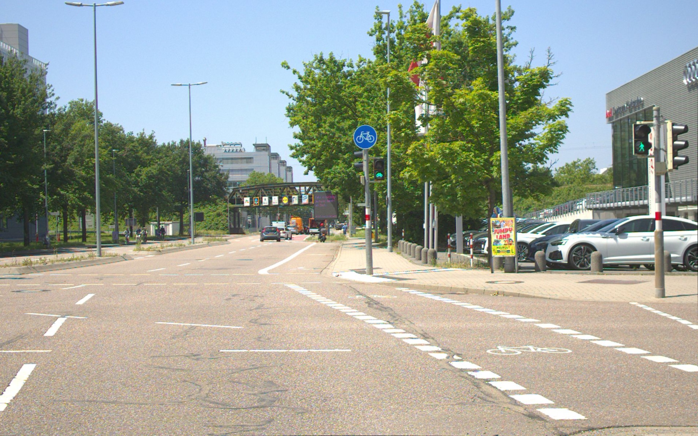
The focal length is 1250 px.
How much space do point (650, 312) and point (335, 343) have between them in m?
6.15

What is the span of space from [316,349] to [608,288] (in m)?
11.1

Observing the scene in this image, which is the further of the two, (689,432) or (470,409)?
(470,409)

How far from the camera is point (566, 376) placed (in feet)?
36.9

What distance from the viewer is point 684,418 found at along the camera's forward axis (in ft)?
29.7

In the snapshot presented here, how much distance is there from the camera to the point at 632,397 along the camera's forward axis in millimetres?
9991

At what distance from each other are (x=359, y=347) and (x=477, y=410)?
4221mm

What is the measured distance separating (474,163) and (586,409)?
21367 millimetres

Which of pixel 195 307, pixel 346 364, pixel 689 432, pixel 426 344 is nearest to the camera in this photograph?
pixel 689 432

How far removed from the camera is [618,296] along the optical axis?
22042 millimetres

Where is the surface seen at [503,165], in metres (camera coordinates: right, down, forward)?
(4.13, -1.27, 32.75)

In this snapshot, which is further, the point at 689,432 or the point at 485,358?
the point at 485,358

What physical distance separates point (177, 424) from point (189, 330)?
22.8 ft

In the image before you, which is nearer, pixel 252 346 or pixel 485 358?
pixel 485 358

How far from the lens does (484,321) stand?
16.5 m

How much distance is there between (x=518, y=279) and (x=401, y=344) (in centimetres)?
1236

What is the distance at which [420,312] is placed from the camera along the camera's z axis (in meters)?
18.4

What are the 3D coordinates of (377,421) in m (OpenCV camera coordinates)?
(0.23, 1.49, 8.97)

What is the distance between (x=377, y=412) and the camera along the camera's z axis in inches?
364

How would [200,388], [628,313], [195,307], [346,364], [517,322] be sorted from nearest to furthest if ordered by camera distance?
1. [200,388]
2. [346,364]
3. [517,322]
4. [628,313]
5. [195,307]

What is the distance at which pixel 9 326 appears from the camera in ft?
53.9

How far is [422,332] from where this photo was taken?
49.9ft

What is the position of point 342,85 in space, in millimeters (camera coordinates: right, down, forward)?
(-236, -6553, 63894)
